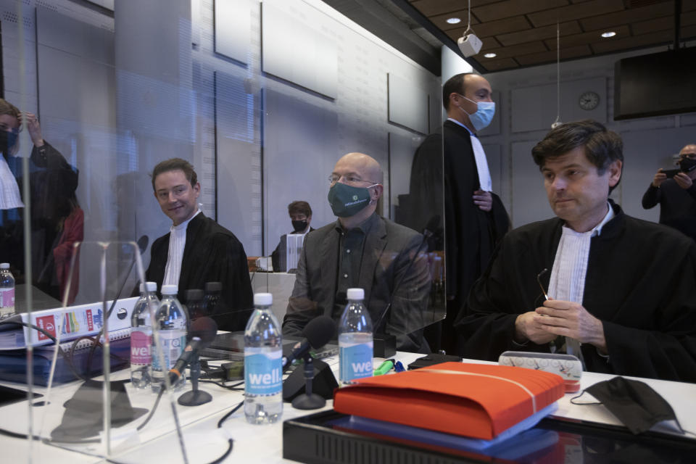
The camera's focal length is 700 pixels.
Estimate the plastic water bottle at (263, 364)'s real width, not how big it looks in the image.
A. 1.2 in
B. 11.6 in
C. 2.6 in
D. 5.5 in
C. 2.6 in
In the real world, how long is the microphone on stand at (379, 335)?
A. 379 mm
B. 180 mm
A. 379 mm
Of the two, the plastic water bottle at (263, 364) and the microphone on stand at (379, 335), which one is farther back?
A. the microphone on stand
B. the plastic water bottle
A. the microphone on stand
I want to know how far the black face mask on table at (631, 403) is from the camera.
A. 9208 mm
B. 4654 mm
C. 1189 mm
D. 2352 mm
C. 1189 mm
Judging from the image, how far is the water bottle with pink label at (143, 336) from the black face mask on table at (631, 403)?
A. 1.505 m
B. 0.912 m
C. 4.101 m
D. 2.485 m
B. 0.912 m
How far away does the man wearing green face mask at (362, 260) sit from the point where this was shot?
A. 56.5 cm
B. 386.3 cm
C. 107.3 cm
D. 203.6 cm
D. 203.6 cm
